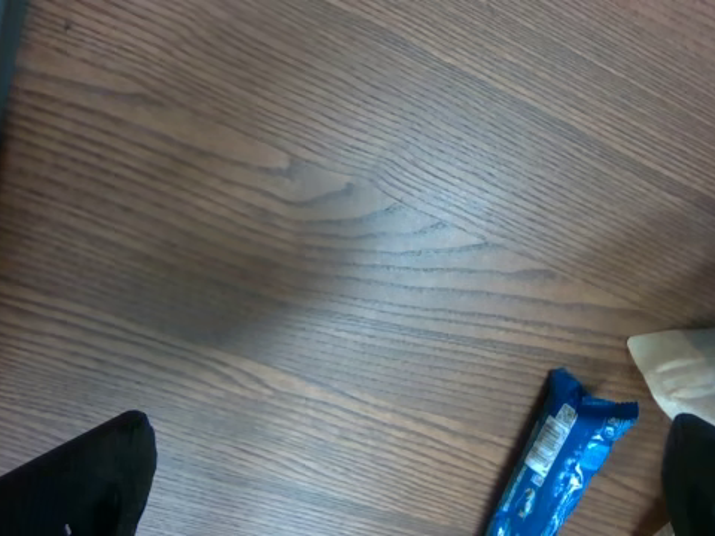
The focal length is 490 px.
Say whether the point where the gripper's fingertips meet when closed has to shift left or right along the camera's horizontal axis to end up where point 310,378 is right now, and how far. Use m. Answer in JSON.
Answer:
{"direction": "left", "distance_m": 0.037}

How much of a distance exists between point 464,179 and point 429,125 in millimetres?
39

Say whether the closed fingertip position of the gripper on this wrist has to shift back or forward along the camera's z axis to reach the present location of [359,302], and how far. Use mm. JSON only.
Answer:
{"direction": "forward", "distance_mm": 209}

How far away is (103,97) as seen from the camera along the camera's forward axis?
0.272m

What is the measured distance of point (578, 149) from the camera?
0.306 m

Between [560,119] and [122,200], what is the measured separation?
0.269 m

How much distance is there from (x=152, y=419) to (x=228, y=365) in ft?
0.178

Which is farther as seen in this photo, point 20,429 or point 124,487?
point 20,429

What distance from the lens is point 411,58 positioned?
11.30 inches

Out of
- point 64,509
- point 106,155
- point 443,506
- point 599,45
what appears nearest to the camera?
point 64,509

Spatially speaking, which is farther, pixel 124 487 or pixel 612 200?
pixel 612 200

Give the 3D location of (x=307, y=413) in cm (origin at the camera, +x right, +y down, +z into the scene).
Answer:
(-3.1, 9.2, 30.9)

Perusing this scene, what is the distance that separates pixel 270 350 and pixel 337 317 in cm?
4.5

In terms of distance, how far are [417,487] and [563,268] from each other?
0.179 m

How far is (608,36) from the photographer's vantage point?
0.979 feet

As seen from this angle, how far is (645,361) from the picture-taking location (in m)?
0.334

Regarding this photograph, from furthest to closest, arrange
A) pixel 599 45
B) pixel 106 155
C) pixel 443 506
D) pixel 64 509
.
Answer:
pixel 443 506, pixel 599 45, pixel 106 155, pixel 64 509

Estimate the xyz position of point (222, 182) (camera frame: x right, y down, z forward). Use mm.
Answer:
(-76, -49, 285)

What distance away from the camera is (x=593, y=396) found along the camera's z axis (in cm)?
33.2

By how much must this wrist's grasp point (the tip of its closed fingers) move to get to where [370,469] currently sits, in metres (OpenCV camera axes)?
(0.001, 0.100, 0.225)

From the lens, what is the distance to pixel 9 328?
28.3 centimetres

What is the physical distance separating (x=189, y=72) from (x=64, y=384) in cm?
19.1

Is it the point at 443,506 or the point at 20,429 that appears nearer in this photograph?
the point at 20,429

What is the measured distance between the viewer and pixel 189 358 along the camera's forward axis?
29.6 centimetres

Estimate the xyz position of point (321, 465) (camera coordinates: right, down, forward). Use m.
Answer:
(-0.023, 0.128, 0.315)

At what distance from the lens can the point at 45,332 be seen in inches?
11.24

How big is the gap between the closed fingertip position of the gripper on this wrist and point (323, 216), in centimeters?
21.1
